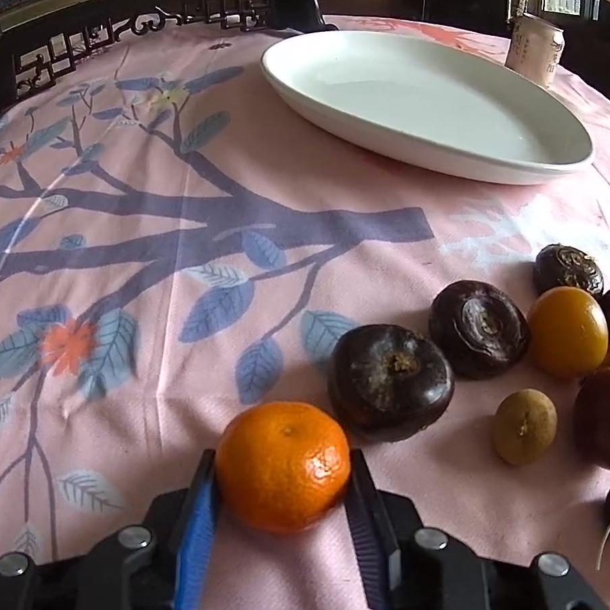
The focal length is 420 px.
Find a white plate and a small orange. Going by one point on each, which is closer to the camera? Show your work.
White plate: pixel (417, 102), depth ≈ 27.3 cm
Small orange: pixel (282, 454), depth ≈ 9.9 cm
Comparison: 9.9 < 27.3
Closer: small orange
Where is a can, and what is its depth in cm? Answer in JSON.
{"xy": [535, 53], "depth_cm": 32.3}
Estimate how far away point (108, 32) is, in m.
0.31
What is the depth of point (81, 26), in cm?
28.8
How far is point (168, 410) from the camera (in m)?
0.14
